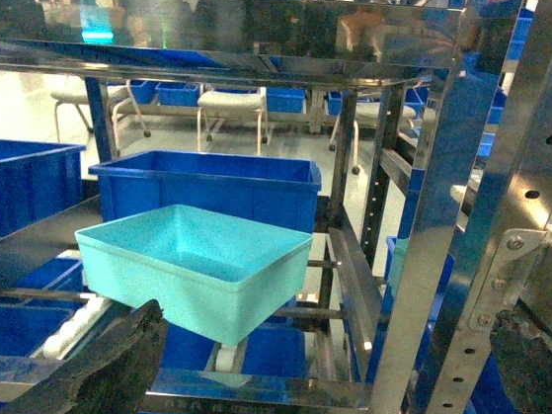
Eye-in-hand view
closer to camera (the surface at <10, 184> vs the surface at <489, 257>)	The surface at <489, 257>
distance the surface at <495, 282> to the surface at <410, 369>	12.7 centimeters
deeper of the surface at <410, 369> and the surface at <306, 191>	The surface at <306, 191>
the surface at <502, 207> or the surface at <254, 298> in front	The surface at <502, 207>
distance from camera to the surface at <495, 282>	38.6 centimeters
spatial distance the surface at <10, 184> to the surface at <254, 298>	66.9 centimeters
